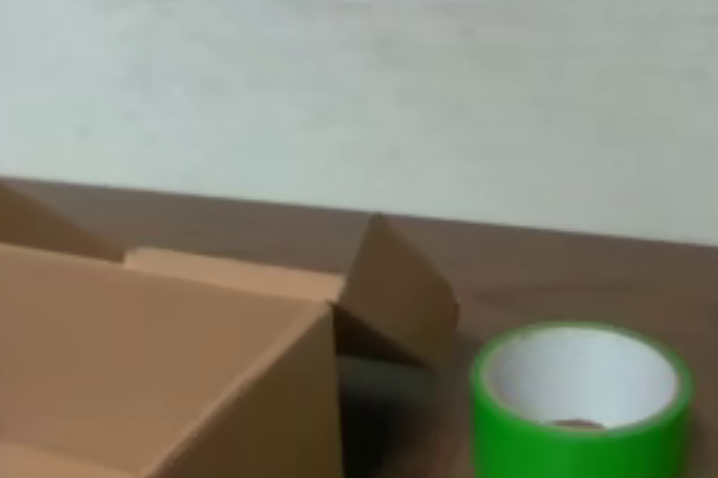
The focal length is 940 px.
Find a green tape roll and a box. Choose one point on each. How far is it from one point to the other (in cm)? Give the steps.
Green tape roll: at (580, 383), depth ~ 42.0 cm
Box: at (7, 421), depth ~ 41.2 cm
Offset in the image plane ~ 25.3 cm
Depth offset = 42.0 - 41.2 = 0.8 cm
Distance = sqrt(offset in the image plane**2 + depth offset**2) = sqrt(25.3**2 + 0.8**2) = 25.3 cm
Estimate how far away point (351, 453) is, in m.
0.413
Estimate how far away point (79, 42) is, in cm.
65.8
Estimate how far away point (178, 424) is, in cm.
37.5
